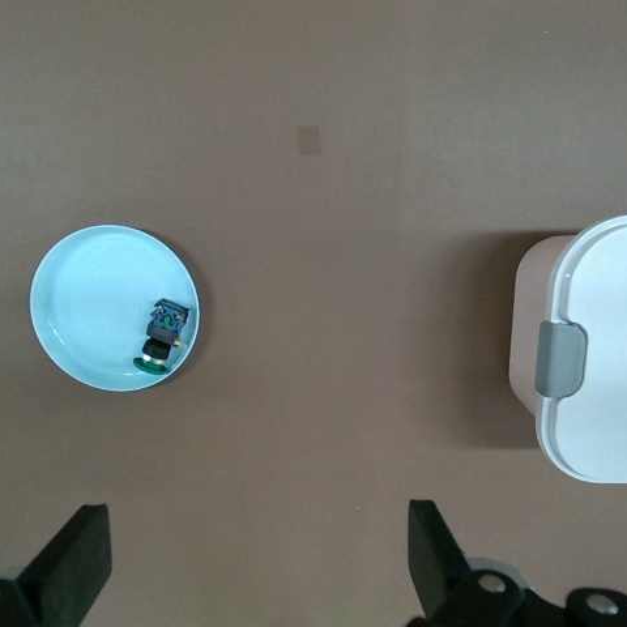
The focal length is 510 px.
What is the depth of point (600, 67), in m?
0.52
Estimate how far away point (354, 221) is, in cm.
55.0
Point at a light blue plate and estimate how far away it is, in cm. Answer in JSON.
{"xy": [99, 281], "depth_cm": 56.0}
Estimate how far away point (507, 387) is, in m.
0.59
